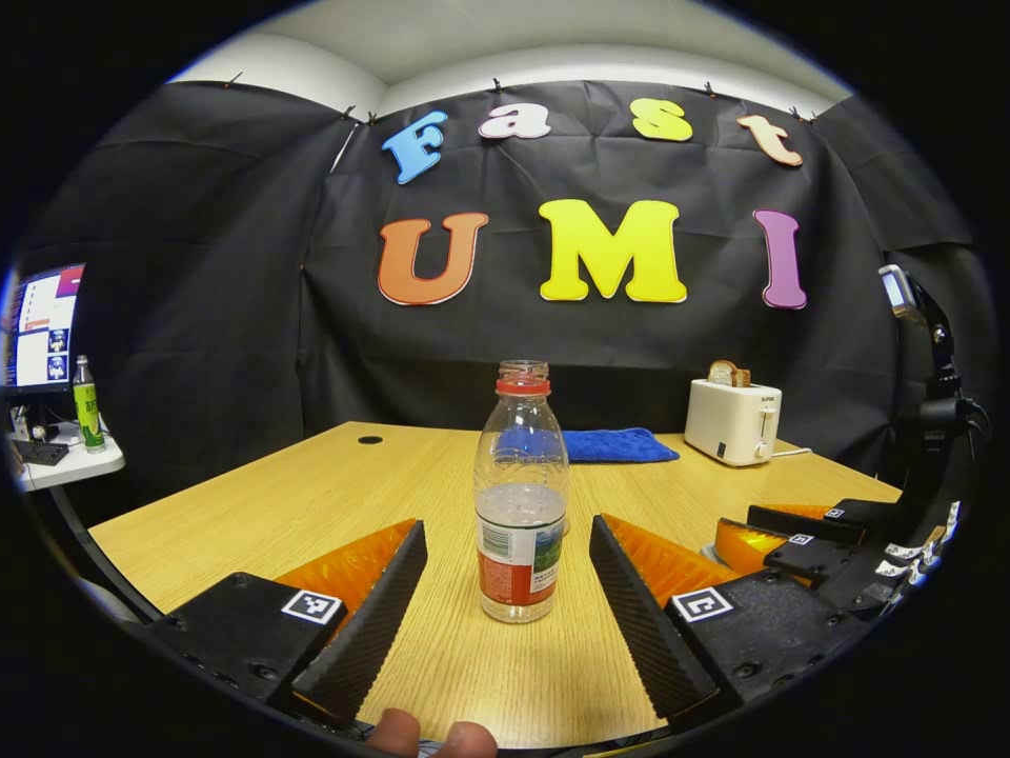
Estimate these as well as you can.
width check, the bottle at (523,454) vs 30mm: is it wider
yes
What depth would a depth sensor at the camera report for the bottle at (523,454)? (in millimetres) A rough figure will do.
168mm
